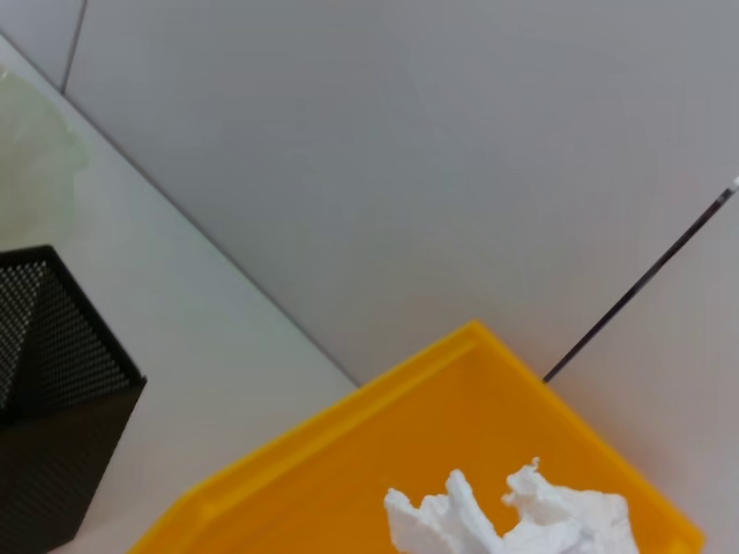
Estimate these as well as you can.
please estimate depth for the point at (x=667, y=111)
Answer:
0.309 metres
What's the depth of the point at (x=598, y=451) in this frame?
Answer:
0.326 metres
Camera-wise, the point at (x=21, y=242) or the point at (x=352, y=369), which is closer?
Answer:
the point at (x=21, y=242)
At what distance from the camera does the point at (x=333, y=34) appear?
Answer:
0.391 metres
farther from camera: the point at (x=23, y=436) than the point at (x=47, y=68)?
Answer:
no
